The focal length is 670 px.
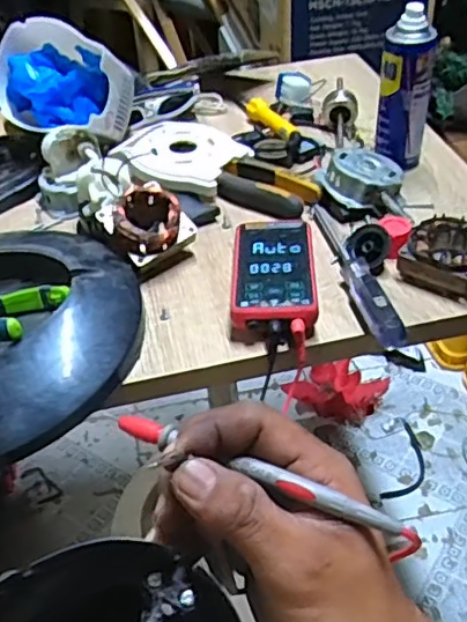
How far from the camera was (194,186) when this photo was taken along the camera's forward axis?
741 mm

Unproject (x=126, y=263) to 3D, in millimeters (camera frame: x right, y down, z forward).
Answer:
(-101, -45, 630)

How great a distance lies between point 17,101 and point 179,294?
33.4 centimetres

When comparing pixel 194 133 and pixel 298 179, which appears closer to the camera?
pixel 298 179

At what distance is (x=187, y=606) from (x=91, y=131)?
58.0 centimetres

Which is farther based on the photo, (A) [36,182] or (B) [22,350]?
(A) [36,182]

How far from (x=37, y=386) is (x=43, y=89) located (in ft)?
1.26

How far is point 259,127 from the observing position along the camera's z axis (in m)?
0.86

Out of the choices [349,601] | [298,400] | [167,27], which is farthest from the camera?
[167,27]

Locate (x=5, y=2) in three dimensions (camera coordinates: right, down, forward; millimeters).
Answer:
(-801, -1076, 2415)

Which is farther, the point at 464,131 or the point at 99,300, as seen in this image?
the point at 464,131

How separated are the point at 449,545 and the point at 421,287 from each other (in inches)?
30.65

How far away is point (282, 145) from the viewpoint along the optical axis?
0.79m

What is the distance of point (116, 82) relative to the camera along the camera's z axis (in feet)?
2.53

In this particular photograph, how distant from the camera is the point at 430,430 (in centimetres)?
141.0

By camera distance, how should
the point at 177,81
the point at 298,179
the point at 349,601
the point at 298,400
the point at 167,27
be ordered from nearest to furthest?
the point at 349,601 < the point at 298,179 < the point at 177,81 < the point at 298,400 < the point at 167,27

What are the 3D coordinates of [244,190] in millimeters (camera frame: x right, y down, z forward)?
(12, -129, 725)

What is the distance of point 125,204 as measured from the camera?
0.65 m

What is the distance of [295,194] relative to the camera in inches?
28.59

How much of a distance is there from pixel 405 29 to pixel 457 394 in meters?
0.97

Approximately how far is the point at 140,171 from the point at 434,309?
1.186 ft

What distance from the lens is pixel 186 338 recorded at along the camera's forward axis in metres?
0.58

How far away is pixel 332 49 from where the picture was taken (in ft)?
4.07
